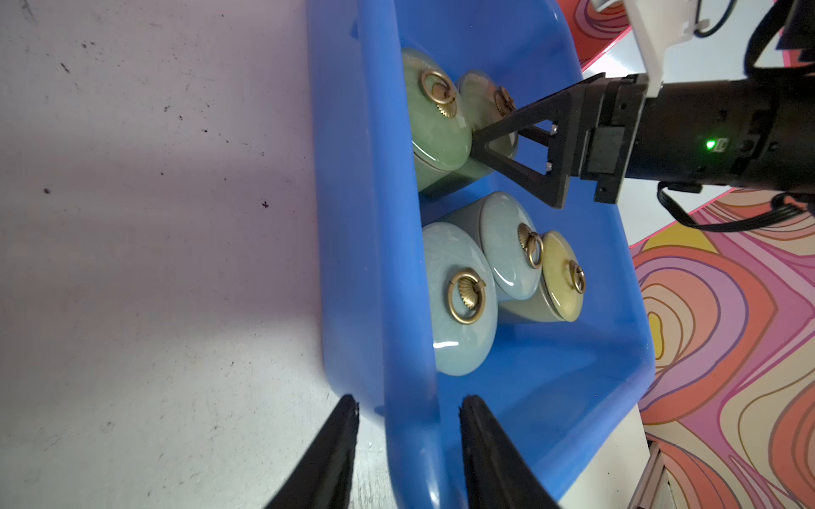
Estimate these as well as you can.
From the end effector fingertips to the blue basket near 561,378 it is 17.6 centimeters.
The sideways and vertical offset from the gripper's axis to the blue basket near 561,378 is 11.8 centimeters right and 9.4 centimeters down.
